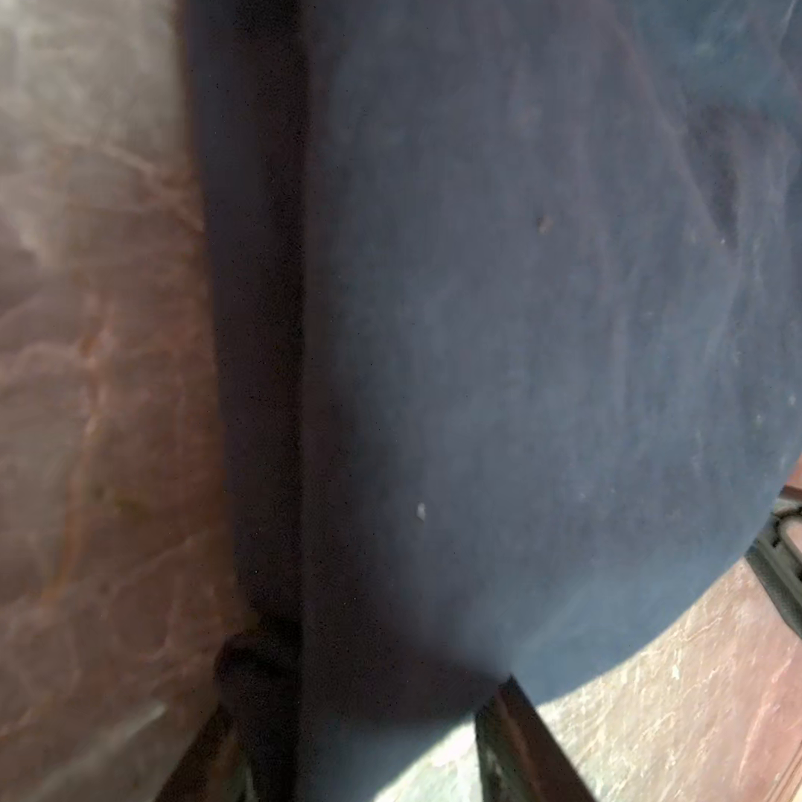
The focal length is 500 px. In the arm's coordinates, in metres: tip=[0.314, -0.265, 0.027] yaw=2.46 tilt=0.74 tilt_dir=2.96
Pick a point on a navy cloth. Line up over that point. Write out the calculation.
Navy cloth: pixel (517, 165)
Going straight down, the gripper lands at: (330, 644)
Gap right in the picture ≈ 0.015 m
Gap up in the picture ≈ 0.087 m
Picture right, in the arm's axes = (cos(yaw), sin(yaw)) = (cos(2.46), sin(2.46)) = (-0.777, 0.630)
Picture up, in the arm's axes = (-sin(yaw), cos(yaw)) = (-0.630, -0.777)
Move = gap right * picture right + gap up * picture up = 0.015 * (-0.777, 0.630) + 0.087 * (-0.630, -0.777) = (-0.066, -0.058) m
New position = tip + move = (0.314, -0.265) + (-0.066, -0.058) = (0.248, -0.323) m
Length of the move = sqrt((-0.066)^2 + (-0.058)^2) = 0.088 m
Lined up before the move (within 0.02 m)? 0.088 >= 0.02, so no
